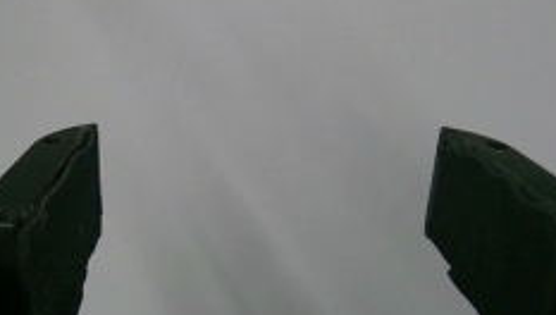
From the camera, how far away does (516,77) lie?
0.224 meters

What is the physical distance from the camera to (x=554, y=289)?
0.077m

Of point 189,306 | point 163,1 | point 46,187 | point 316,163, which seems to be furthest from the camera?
point 163,1

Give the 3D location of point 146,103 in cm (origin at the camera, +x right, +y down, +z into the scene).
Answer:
(-5.6, -2.3, 21.4)

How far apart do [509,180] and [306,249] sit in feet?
0.354

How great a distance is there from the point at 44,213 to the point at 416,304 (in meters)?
0.138

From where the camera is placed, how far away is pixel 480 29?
23.7 cm

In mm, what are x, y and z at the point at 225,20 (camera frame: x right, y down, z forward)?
(-25, -64, 237)

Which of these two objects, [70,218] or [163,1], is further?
[163,1]

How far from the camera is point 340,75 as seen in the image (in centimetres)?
22.3

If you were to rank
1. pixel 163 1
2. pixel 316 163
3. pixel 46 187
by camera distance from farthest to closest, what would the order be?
1. pixel 163 1
2. pixel 316 163
3. pixel 46 187

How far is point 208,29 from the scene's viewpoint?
234mm

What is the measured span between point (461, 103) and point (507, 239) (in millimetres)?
141

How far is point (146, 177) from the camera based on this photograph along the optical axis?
19.8cm

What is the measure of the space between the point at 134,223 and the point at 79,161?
107mm

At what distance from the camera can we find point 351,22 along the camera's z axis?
0.780 ft

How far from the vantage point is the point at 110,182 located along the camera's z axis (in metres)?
0.196

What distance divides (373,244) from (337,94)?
0.064 meters

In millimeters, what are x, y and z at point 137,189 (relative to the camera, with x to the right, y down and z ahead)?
(-54, 12, 195)

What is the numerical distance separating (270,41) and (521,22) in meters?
0.111

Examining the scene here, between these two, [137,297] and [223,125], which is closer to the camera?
[137,297]

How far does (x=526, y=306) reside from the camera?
0.272ft
